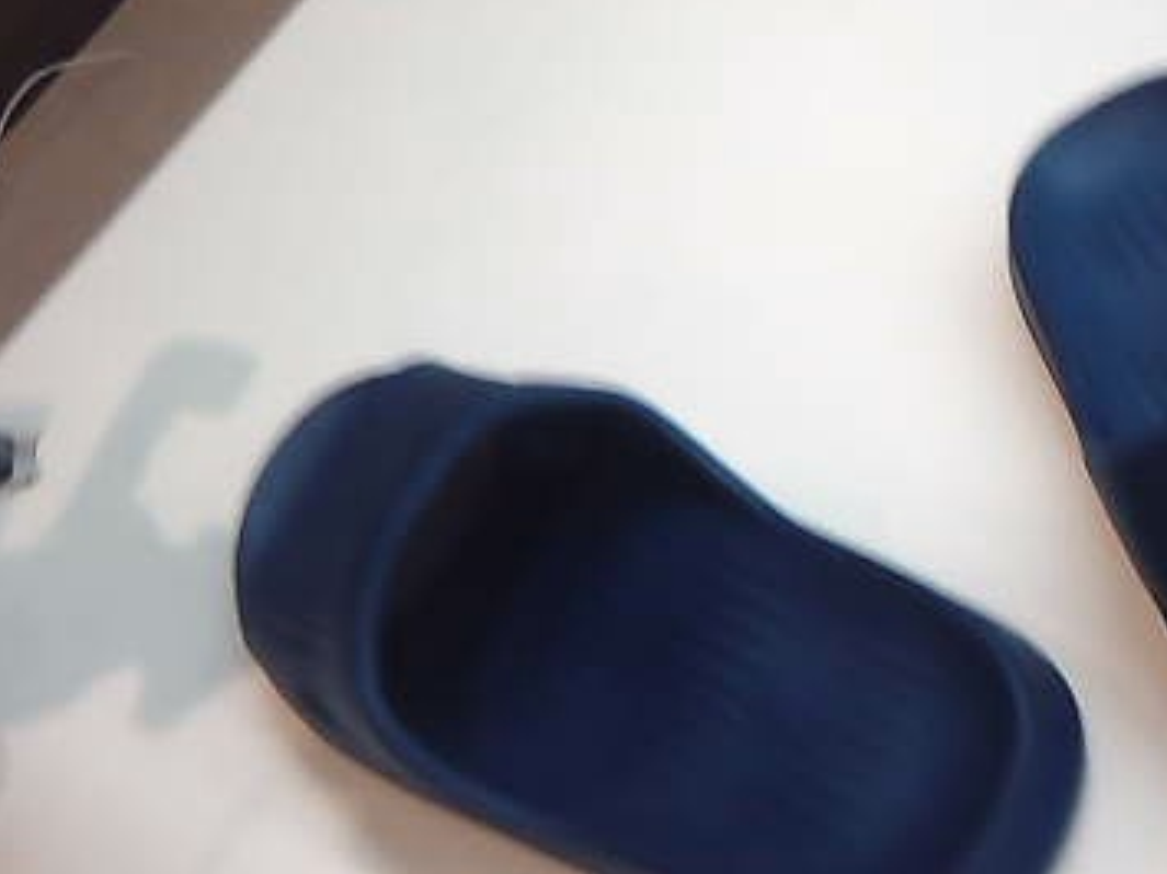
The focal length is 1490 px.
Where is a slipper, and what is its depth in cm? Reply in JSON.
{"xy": [507, 589], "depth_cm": 40.7}
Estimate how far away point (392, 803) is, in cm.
40.2
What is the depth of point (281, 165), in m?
0.62
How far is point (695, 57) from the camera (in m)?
0.55
